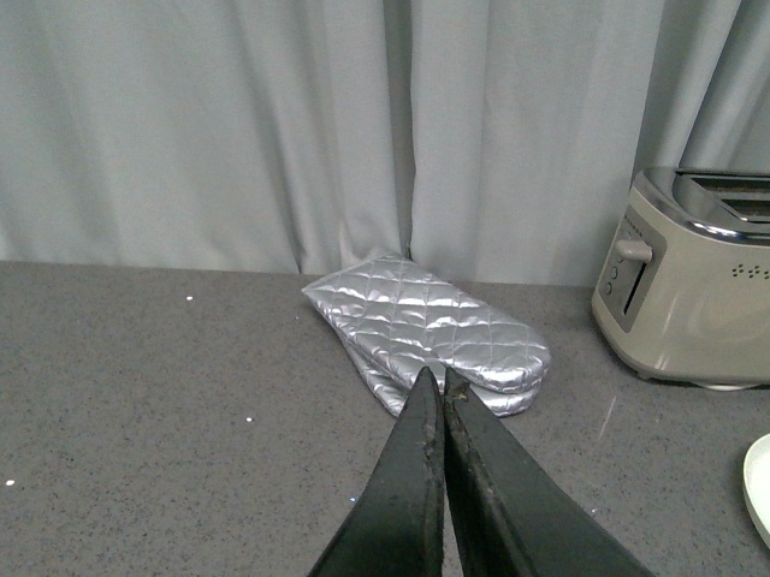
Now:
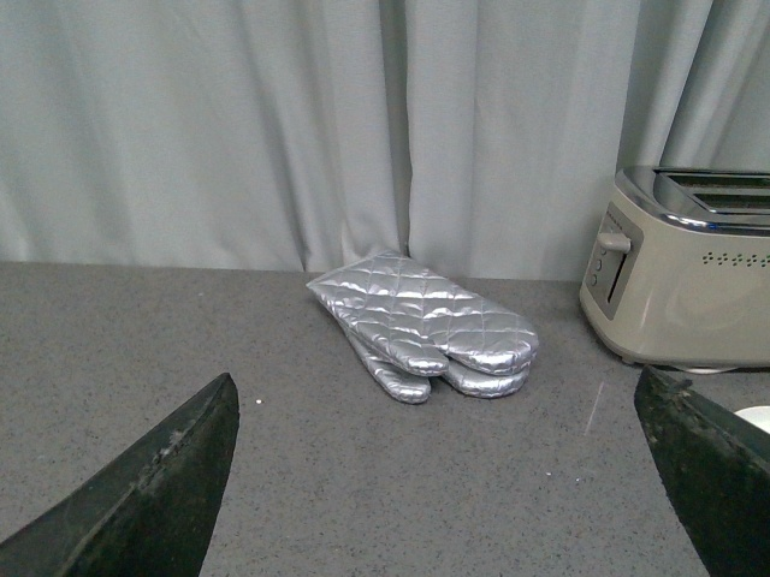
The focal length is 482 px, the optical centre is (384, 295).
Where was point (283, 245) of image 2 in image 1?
[277, 246]
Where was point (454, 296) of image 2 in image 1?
[459, 304]
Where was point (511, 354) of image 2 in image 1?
[522, 370]
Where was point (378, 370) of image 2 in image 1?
[378, 386]
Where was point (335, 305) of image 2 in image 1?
[331, 314]
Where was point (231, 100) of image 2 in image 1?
[222, 91]
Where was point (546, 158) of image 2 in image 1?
[559, 156]
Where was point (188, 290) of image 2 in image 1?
[176, 293]
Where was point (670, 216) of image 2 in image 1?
[696, 224]
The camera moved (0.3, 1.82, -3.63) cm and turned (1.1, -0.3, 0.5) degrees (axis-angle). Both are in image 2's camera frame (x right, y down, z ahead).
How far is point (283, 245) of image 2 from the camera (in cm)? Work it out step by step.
Match in image 1: (277, 246)
Lens distortion: small
Corrected for the turn = (277, 246) rotated by (-1.1, 0.3, -0.5) degrees = (279, 256)
Parallax in y = 256 - 245 = 11 px
Pixels from centre = 256 - 295 = -39 px
Depth = (focal length · move down - pixels from centre · move ahead) / parallax = (482 · 1.82 - (-39) · (-3.63)) / 11 = (877.24 - 141.57) / 11 = 735.67 / 11 = 66.9 cm
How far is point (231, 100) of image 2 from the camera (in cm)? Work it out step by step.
Match in image 1: (222, 91)
Lens distortion: small
Corrected for the turn = (222, 91) rotated by (-1.1, 0.3, -0.5) degrees = (224, 104)
Parallax in x = 224 - 231 = -7 px, too small to triangulate
Depth ≈ 56.7 cm
